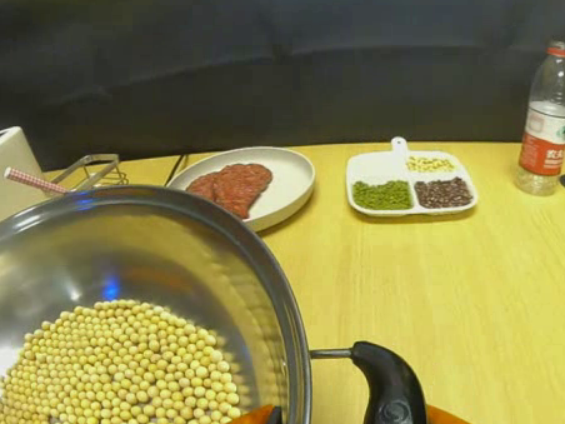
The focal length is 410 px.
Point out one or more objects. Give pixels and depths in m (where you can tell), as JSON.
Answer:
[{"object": "wooden table", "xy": [558, 322], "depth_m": 0.277}, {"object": "water bottle", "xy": [548, 119]}]

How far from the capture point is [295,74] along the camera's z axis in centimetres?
59.7

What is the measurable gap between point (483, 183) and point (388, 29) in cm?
29.3

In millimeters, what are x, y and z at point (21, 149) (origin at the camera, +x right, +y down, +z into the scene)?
(-417, -120, 536)

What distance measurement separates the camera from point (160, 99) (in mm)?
651

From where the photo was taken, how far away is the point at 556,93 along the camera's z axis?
0.37 m

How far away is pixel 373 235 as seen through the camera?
1.424ft

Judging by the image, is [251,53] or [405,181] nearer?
[405,181]

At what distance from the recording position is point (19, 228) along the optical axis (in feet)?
0.79

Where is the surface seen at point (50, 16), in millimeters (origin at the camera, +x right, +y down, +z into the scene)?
(-431, -404, 556)

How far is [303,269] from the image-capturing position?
405mm

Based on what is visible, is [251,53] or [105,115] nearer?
[251,53]

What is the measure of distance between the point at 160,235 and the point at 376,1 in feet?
1.65

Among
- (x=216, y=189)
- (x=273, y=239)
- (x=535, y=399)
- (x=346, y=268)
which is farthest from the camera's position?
(x=216, y=189)

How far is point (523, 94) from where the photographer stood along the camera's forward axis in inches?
21.11

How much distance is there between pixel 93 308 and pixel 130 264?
0.05 metres

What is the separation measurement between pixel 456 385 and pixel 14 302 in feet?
1.09

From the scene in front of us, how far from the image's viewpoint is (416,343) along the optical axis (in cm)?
29.7
